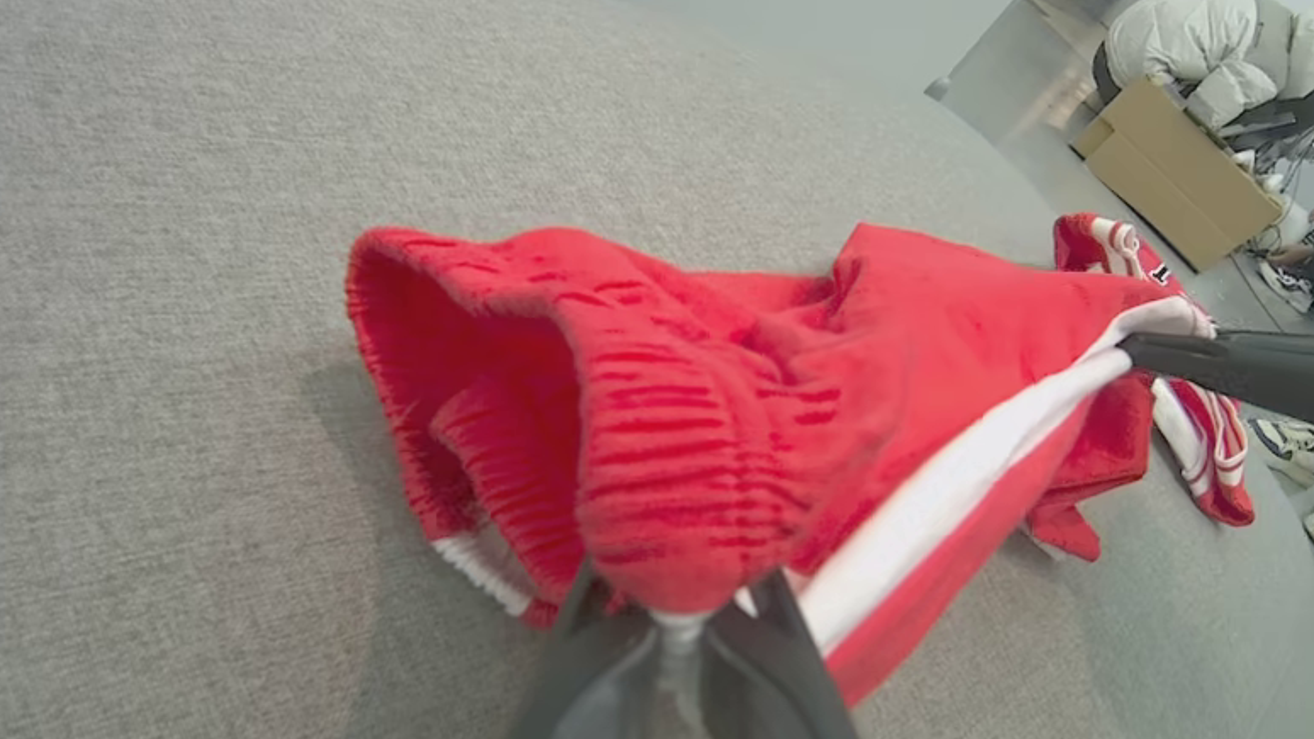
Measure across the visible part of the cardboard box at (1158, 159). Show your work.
Physical span ~ 57.6 cm
Opposite edges: (1106, 109), (1243, 242)
Span in pixels = sqrt((1243 - 1106)**2 + (242 - 109)**2) = 191 px
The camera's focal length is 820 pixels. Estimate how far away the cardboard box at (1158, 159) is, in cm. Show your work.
Distance from the camera = focal length * physical span / span in pixels = 820 * 57.6 / 191 = 247.3 cm
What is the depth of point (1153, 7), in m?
2.628
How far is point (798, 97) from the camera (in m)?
0.467
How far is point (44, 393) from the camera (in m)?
0.151
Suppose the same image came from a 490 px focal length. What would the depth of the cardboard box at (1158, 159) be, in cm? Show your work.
Distance from the camera = focal length * physical span / span in pixels = 490 * 57.6 / 191 = 147.8 cm
